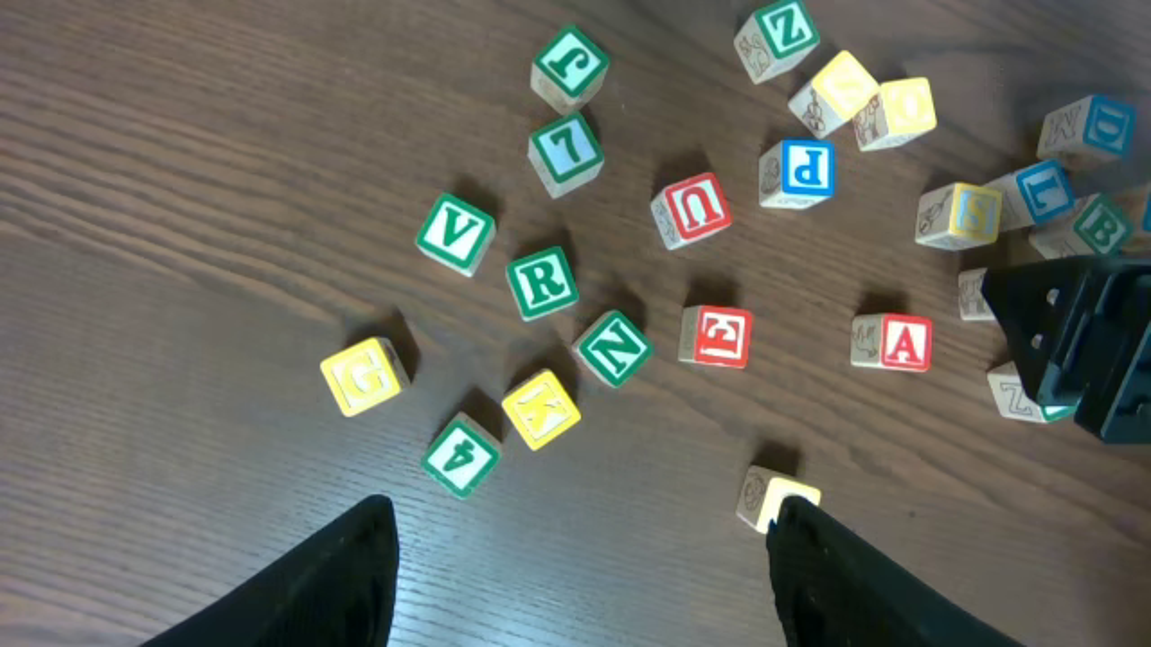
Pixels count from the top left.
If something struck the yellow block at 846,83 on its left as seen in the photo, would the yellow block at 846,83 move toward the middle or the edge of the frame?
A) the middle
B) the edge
B)

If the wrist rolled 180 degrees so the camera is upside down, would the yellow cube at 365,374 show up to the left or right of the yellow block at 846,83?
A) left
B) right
B)

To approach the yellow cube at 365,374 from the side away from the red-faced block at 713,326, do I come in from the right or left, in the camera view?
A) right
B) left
B)

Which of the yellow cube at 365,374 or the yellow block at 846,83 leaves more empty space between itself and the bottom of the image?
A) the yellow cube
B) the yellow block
B)

